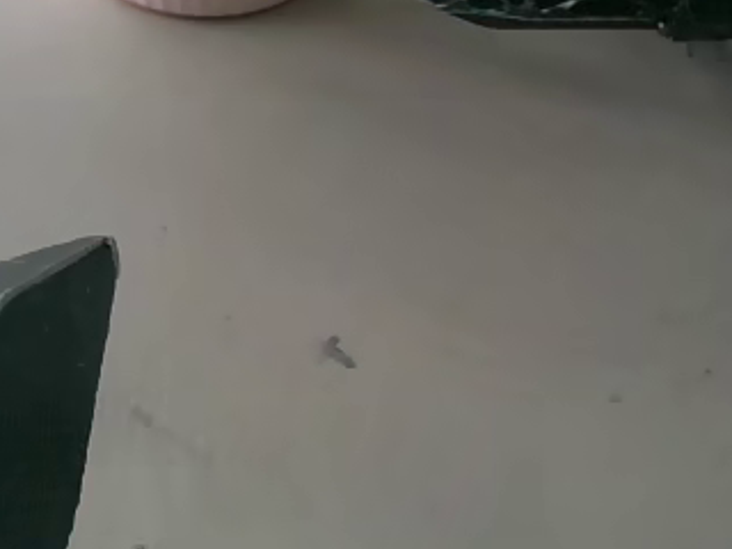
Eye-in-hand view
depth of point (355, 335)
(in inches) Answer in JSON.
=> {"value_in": 7.6}
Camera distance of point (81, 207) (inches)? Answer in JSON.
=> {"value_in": 8.3}
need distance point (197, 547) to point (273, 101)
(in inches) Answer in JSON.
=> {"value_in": 5.0}
